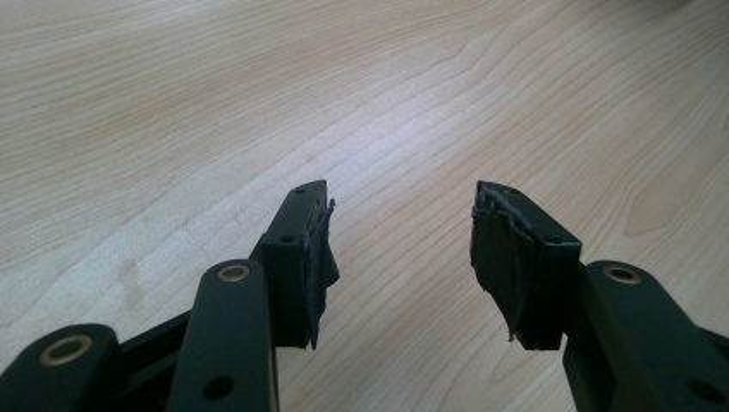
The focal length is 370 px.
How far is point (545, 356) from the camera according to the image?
15.9 centimetres

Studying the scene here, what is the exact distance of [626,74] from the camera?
0.748 ft

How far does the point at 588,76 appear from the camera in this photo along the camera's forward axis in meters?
0.218

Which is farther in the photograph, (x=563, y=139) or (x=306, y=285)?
(x=563, y=139)

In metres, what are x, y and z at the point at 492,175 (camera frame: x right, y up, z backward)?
(0.061, 0.014, -0.178)

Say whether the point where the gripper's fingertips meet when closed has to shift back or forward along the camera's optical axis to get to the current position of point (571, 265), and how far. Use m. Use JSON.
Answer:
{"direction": "back", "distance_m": 0.039}

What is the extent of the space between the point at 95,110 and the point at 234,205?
62mm

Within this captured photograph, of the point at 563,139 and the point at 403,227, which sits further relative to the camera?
the point at 563,139

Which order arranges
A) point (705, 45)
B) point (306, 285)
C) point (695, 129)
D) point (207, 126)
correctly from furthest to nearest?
1. point (705, 45)
2. point (695, 129)
3. point (207, 126)
4. point (306, 285)

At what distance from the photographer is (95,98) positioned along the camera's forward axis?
138mm

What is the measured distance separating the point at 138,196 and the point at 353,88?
0.099 meters

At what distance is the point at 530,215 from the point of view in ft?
0.270

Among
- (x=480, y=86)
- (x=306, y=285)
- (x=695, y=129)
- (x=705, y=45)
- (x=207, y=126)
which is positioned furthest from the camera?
(x=705, y=45)

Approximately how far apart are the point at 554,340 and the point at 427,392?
76 millimetres

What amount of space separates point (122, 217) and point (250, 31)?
95mm

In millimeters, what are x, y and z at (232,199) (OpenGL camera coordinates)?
(-50, 2, -142)

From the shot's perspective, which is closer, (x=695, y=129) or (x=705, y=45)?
(x=695, y=129)

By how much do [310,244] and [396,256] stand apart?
78 mm

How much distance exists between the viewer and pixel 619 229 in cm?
19.1

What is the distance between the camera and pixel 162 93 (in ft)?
0.478

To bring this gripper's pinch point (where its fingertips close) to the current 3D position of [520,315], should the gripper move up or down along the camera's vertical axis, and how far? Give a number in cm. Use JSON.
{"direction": "down", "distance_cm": 2.1}

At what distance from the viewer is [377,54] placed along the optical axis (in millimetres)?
180

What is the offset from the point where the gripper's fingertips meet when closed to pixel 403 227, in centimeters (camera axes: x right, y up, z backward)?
(0.6, -0.7, -4.6)

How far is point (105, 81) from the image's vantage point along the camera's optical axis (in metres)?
0.141

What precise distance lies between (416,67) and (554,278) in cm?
13.8

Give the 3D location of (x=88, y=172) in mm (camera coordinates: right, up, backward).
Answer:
(-97, 12, -130)

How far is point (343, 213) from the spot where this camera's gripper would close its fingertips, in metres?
0.045
